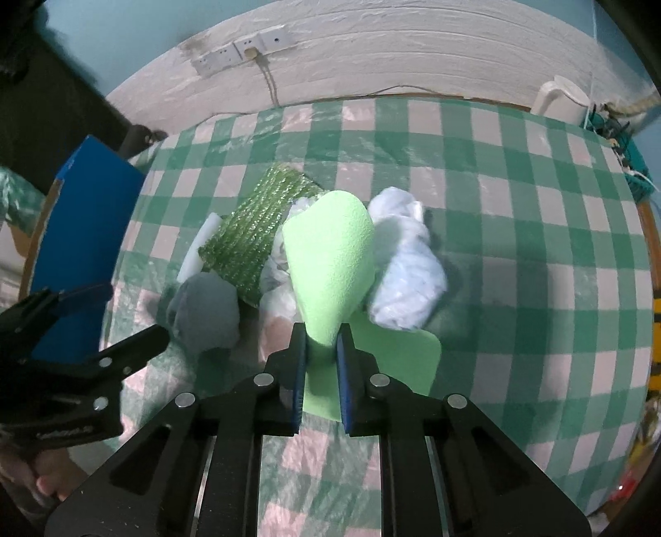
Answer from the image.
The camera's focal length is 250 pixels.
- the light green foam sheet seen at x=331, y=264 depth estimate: 10.9 centimetres
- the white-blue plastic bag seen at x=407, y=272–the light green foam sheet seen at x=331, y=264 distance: 4.2 centimetres
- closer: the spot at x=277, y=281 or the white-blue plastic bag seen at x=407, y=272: The white-blue plastic bag seen at x=407, y=272
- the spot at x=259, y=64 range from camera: 57.4 centimetres
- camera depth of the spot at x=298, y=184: 19.8 centimetres
